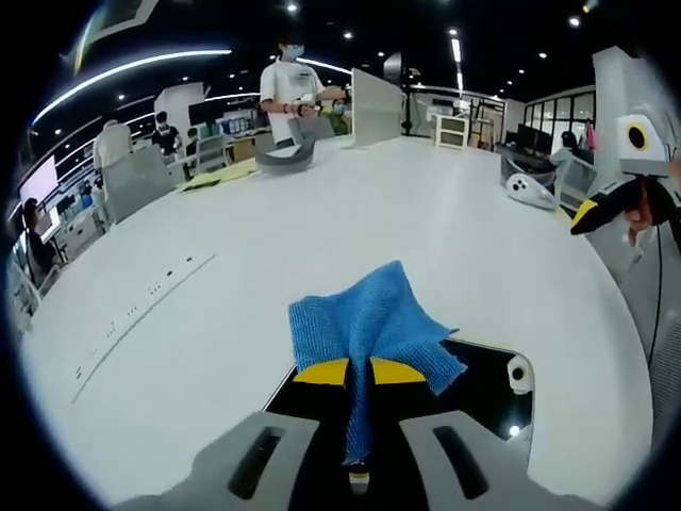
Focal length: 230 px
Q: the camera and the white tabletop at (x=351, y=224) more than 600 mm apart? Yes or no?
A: No.
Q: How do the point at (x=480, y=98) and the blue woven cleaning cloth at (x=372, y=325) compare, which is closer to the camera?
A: The blue woven cleaning cloth at (x=372, y=325) is closer to the camera.
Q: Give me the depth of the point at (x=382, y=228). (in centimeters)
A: 28.1 cm or so.
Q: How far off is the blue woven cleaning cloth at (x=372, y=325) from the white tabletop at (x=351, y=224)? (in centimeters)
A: Best guess: 18.6 cm.
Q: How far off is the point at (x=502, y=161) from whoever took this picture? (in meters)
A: The depth is 0.457 m.
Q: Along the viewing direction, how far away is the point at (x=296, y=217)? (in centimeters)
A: Around 31.5 cm.
